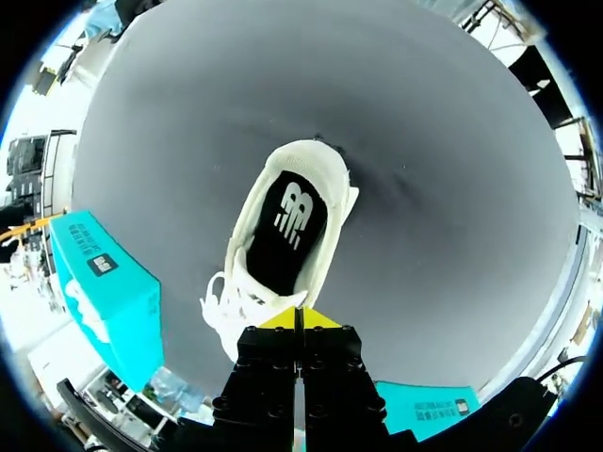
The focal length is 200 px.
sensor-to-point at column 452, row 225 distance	198 mm
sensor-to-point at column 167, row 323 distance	302 mm
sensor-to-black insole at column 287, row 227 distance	186 mm
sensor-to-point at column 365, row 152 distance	198 mm
